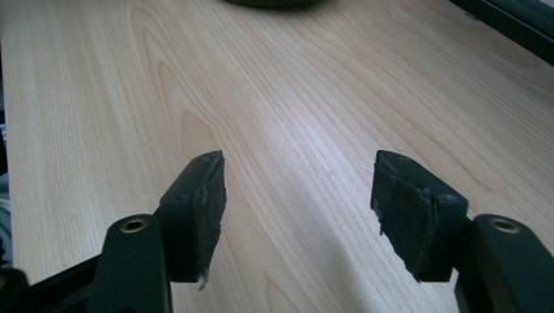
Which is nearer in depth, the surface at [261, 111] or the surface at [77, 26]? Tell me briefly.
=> The surface at [261, 111] is the nearer one.
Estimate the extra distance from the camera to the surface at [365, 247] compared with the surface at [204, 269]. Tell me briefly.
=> It's 7.1 centimeters farther away.
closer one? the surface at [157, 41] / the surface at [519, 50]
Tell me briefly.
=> The surface at [519, 50] is nearer the lens.
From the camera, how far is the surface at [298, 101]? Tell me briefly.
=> Depth: 19.7 centimeters.
